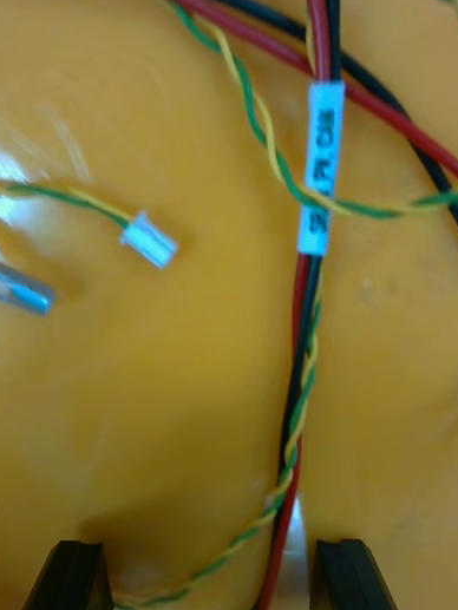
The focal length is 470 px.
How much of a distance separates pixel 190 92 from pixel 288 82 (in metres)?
0.015

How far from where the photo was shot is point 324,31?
0.206ft

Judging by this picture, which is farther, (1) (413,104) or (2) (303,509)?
(2) (303,509)

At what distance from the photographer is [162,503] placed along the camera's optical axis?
0.312 feet

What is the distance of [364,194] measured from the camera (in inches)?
2.97

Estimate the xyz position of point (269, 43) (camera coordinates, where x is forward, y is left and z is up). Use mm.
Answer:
(67, -6, 37)

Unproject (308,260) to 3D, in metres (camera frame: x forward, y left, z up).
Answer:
(0.076, -0.013, 0.007)

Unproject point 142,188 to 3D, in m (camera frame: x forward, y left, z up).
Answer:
(0.076, 0.014, 0.019)

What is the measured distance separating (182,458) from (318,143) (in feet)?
0.205

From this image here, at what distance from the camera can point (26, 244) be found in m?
0.079

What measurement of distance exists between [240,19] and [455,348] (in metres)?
0.064

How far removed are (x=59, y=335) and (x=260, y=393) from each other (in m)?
0.038

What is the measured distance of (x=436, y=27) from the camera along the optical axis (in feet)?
0.224

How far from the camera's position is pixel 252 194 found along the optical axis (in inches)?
2.98

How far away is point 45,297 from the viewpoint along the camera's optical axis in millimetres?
76

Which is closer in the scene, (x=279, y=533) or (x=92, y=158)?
(x=92, y=158)

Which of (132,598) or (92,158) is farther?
(132,598)

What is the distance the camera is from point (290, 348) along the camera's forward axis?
3.30 inches

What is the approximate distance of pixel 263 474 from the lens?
3.64 inches

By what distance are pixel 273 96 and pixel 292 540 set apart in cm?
8.6

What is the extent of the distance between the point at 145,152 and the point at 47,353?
0.132 feet
